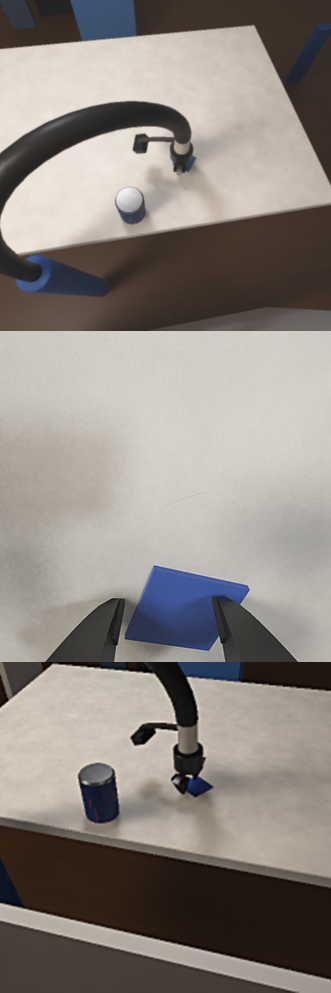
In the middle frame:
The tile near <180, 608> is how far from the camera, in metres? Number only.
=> 0.136
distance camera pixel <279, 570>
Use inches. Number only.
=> 5.3
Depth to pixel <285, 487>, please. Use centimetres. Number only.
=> 11.1
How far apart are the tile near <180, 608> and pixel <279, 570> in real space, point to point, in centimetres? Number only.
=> 6.1
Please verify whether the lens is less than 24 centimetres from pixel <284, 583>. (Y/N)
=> Y
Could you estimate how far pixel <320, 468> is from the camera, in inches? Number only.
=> 4.3
